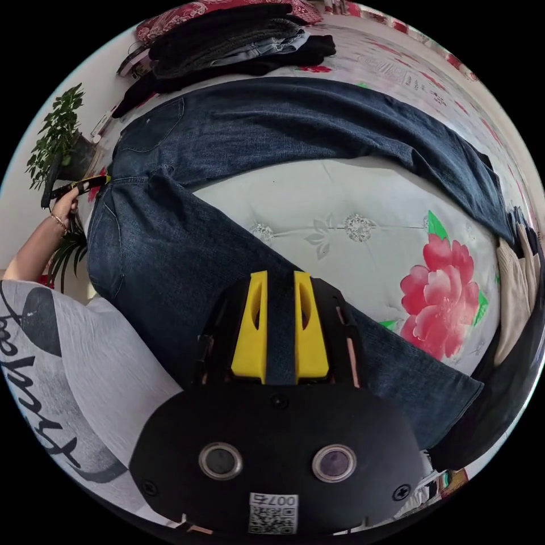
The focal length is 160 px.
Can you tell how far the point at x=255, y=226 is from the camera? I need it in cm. Depth: 26.7 cm.
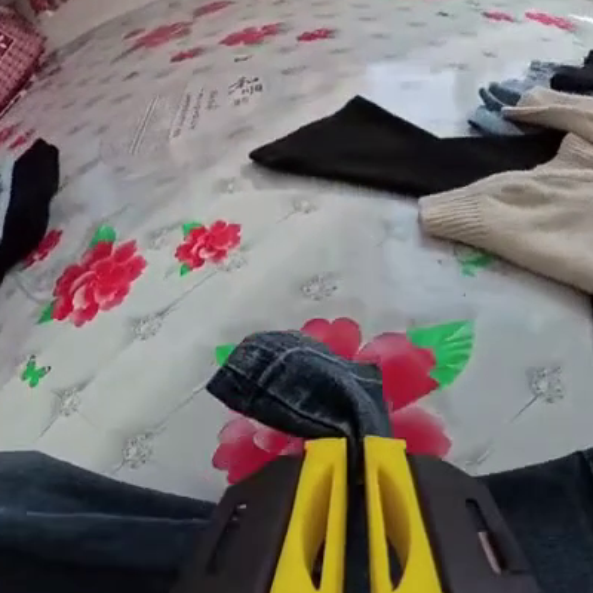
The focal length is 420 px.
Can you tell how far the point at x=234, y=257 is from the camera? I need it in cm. Depth: 72.7 cm.
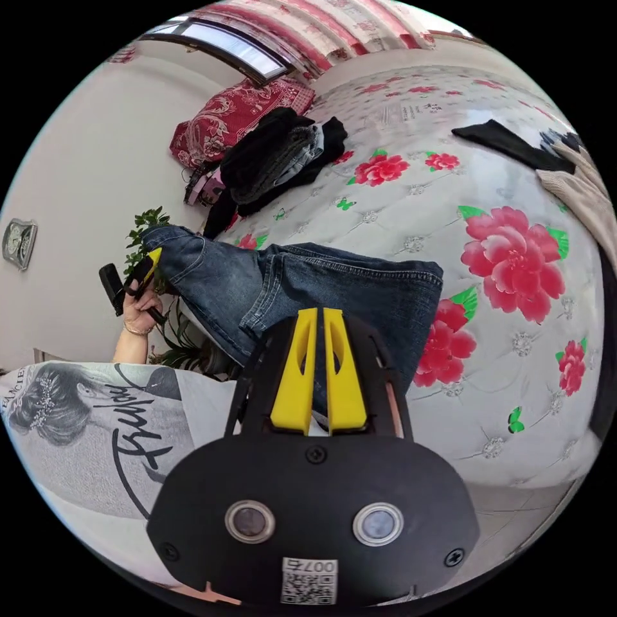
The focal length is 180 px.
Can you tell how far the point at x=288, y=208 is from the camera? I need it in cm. Depth: 77.3 cm.
